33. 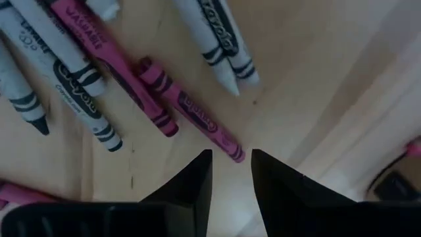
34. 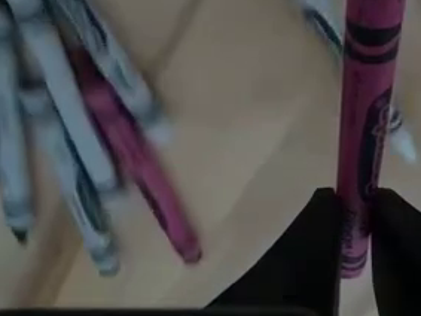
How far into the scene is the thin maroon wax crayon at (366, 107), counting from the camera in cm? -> roughly 8.1 cm
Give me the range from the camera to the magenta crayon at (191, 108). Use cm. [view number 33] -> roughly 10.2 cm
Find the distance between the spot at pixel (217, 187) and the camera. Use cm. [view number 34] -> roughly 17.9 cm
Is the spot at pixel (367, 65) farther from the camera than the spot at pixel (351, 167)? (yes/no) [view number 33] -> no
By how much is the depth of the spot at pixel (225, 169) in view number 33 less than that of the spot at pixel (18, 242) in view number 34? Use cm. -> 5.0 cm
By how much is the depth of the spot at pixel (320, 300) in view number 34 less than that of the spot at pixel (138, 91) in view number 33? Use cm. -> 3.0 cm
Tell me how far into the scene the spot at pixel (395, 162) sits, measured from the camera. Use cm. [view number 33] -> roughly 16.5 cm
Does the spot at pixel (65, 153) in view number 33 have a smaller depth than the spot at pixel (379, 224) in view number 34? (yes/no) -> no
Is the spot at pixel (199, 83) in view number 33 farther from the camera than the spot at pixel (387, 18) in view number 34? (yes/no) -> yes
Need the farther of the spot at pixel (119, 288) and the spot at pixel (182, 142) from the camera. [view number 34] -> the spot at pixel (119, 288)
